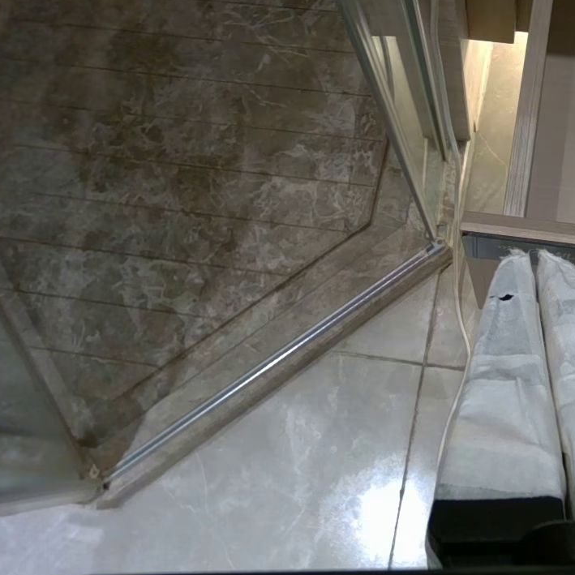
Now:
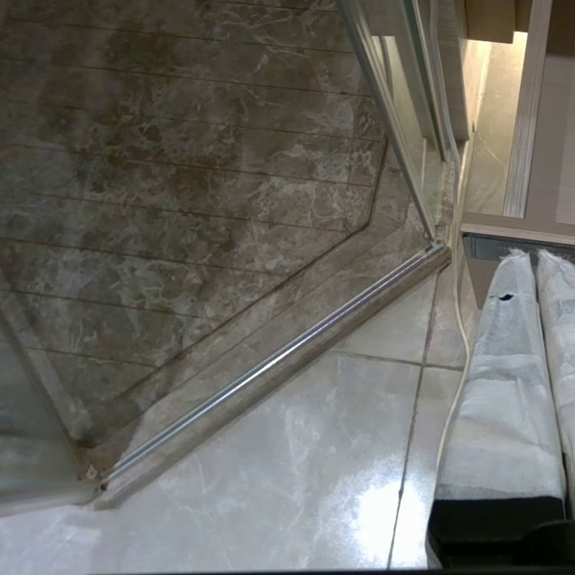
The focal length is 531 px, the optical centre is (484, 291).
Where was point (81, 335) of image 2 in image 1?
[83, 334]
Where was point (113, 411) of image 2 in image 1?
[116, 410]
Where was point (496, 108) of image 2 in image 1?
[497, 108]
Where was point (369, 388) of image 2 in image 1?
[370, 387]
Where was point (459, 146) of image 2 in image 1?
[460, 146]
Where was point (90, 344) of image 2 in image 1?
[92, 343]
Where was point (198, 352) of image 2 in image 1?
[200, 352]
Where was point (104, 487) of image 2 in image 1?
[106, 486]
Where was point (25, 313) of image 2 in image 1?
[28, 313]
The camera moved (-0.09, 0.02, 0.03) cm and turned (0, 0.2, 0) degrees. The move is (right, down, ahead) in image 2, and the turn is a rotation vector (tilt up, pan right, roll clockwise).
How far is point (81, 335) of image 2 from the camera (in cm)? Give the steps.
Match in image 1: (83, 334)
Lens distortion: small
With the camera's turn undone = (83, 334) rotated by (0, -0.2, 0) degrees = (80, 334)
Shift in x = 80 − 81 = -1 px, too small to triangulate
Depth ≈ 72.8 cm
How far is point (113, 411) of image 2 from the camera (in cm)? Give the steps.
Match in image 1: (116, 410)
Lens distortion: small
With the camera's turn undone = (116, 410) rotated by (0, -0.2, 0) degrees = (113, 410)
Shift in y = 410 − 411 = -1 px, too small to triangulate
Depth ≈ 70.5 cm
